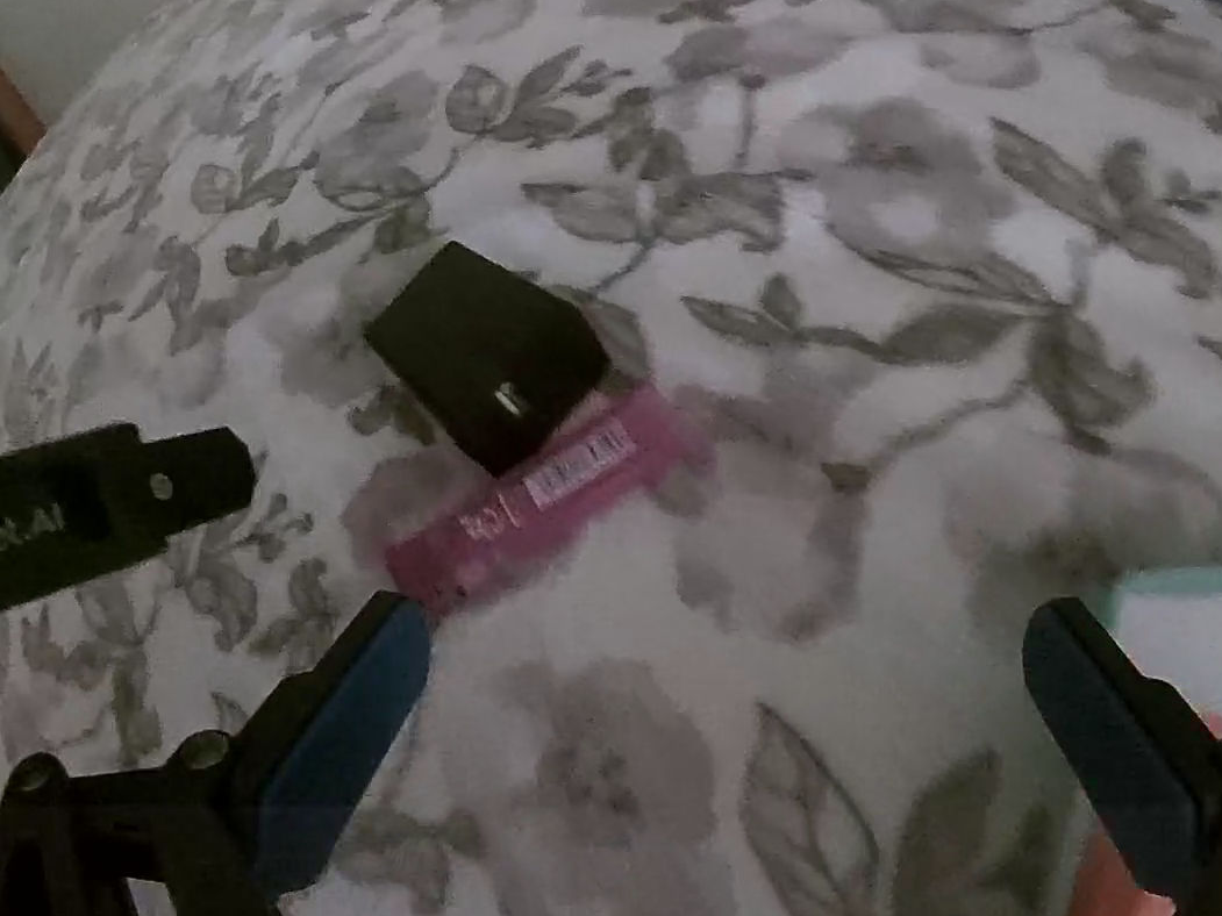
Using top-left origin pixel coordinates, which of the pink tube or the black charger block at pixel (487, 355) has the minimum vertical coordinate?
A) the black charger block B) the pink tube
A) the black charger block
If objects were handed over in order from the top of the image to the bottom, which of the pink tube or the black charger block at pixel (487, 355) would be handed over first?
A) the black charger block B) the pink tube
A) the black charger block
